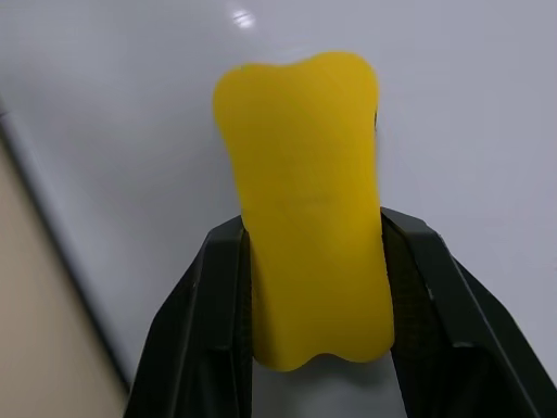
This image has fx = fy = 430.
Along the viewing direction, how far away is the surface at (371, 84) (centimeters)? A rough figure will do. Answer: About 9 cm from the camera.
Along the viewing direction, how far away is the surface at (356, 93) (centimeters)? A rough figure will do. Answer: About 9 cm from the camera.
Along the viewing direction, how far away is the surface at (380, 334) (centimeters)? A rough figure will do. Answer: About 8 cm from the camera.
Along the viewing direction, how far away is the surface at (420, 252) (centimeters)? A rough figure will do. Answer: About 8 cm from the camera.
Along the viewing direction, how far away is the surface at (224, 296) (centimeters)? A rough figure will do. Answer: About 7 cm from the camera.
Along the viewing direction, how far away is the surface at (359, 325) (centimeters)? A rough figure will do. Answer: About 8 cm from the camera.
